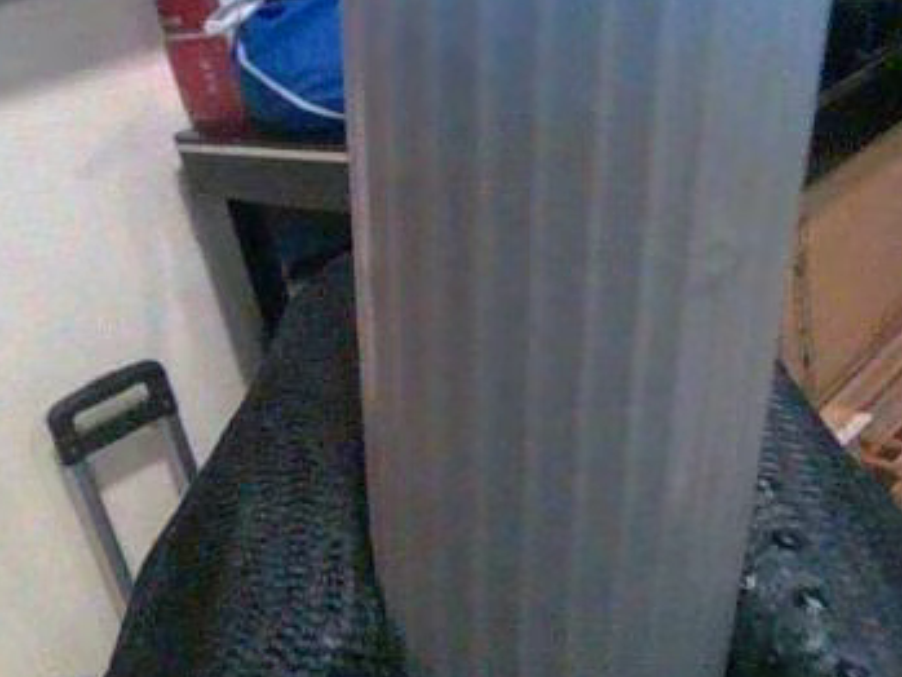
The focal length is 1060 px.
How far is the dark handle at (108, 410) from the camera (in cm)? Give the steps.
True size ~ 14.3 cm
Opposite edges: (52, 437), (169, 382)
Apparent size = sqrt((169 - 52)**2 + (437 - 382)**2) = 129 px
Depth = focal length * true size / apparent size = 1060 * 14.3 / 129 = 117.5 cm
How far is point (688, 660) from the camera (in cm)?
6.1
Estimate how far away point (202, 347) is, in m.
1.327
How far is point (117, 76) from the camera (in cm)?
122.3
